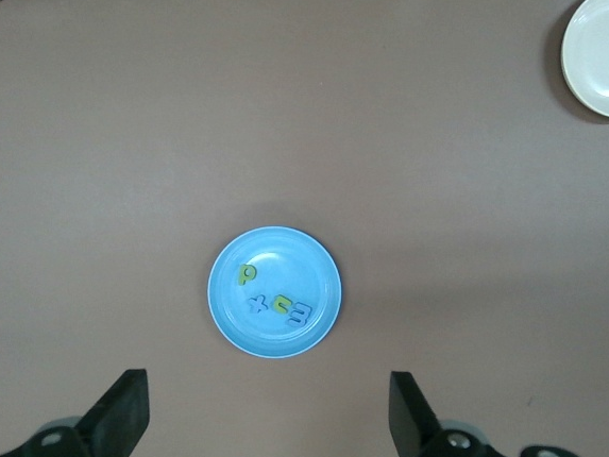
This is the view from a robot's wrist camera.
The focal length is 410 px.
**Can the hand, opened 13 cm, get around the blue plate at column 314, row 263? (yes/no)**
no

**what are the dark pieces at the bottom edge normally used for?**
gripping and picking things up

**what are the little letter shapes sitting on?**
a blue plate

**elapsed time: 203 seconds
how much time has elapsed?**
203 seconds

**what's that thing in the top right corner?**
a white plate

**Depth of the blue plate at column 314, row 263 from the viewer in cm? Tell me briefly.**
Close to 63.1 cm.

